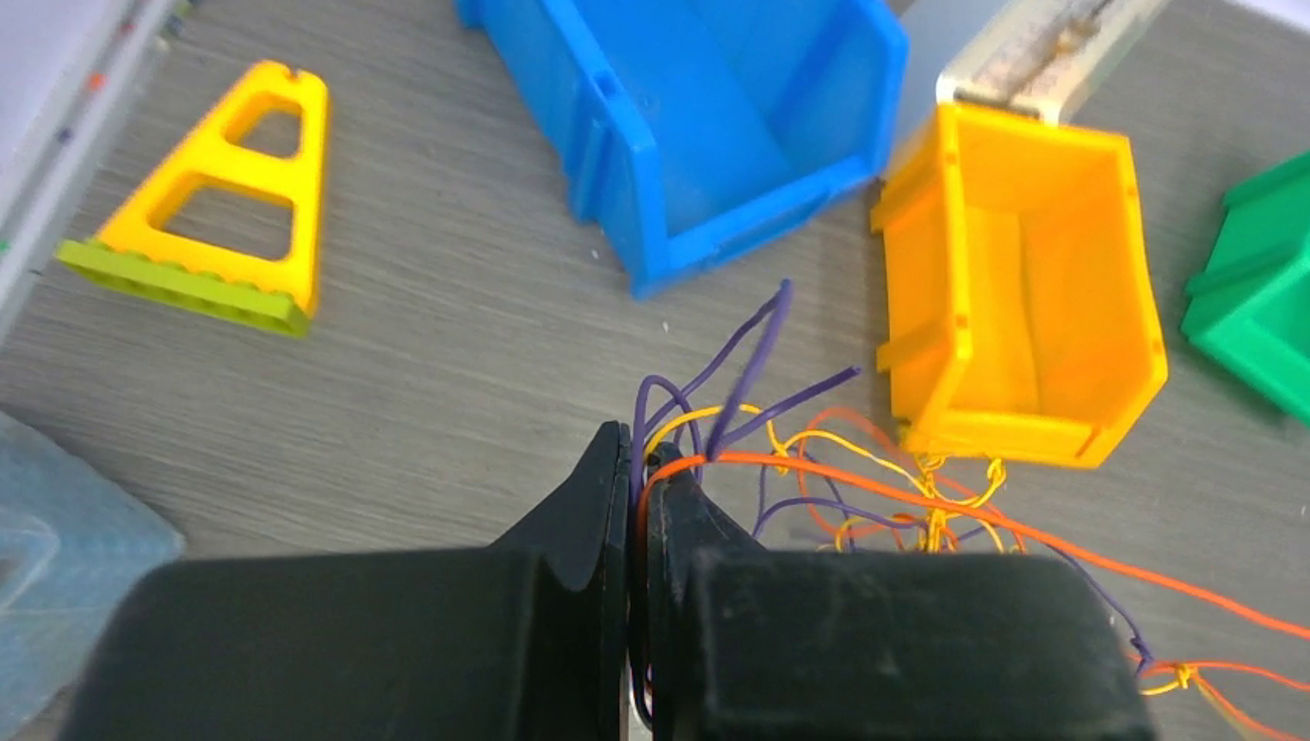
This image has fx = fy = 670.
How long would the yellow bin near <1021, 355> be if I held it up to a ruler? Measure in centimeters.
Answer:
About 18.5 cm.
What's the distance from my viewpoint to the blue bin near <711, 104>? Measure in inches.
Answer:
The depth is 16.0 in.
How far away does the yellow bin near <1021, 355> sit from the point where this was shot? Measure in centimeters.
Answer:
About 40.9 cm.
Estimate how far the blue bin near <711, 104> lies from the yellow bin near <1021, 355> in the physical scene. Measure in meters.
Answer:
Just about 0.246 m.
